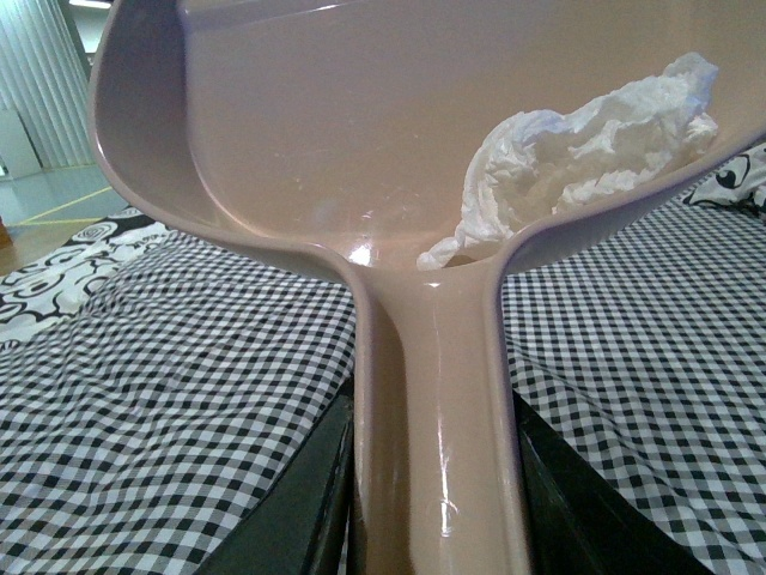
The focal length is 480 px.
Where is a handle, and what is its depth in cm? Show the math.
Pixel: (439, 506)
Edge pixels: (356, 419), (512, 417)
Apparent size = sqrt((512 - 356)^2 + (419 - 417)^2) = 156 px
True size ≈ 2.7 cm
Distance from the camera = focal length * true size / apparent size = 480 * 2.7 / 156 = 8.3 cm
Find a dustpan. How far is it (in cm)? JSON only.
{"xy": [304, 134], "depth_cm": 19.4}
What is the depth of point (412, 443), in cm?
8.6
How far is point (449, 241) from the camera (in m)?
0.144
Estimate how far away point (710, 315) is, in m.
0.625
